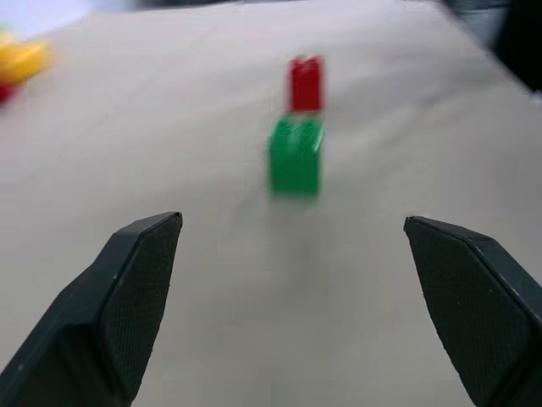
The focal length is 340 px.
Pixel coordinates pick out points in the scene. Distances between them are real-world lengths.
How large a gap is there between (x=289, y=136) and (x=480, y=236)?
154 millimetres

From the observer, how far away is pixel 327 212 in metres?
0.208

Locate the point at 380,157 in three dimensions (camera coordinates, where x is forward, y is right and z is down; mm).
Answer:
(251, 82, -36)

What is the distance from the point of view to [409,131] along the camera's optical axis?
0.909ft

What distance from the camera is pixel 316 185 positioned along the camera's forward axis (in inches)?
8.62

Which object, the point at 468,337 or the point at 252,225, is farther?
the point at 252,225

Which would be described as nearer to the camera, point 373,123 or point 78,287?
point 78,287

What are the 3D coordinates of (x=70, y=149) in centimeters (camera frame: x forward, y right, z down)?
(31.4, -19.0, -5.2)

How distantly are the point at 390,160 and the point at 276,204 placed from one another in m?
0.095

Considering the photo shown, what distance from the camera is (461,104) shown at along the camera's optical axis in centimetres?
30.8

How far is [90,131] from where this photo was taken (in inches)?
13.45

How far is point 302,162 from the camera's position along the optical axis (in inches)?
8.30

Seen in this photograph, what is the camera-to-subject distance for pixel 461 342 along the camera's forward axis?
73 millimetres

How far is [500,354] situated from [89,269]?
8.1cm

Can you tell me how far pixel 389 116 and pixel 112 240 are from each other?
0.281 metres

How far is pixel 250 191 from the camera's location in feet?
0.759

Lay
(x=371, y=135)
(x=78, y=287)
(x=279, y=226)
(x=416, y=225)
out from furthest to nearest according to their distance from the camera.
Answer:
1. (x=371, y=135)
2. (x=279, y=226)
3. (x=416, y=225)
4. (x=78, y=287)

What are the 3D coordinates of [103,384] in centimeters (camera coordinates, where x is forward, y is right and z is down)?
(6.2, -3.1, 3.4)

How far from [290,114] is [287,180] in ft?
0.395

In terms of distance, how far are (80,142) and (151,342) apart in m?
0.309

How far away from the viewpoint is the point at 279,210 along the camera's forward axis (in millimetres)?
213

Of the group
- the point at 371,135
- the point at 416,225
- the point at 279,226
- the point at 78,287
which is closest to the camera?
the point at 78,287
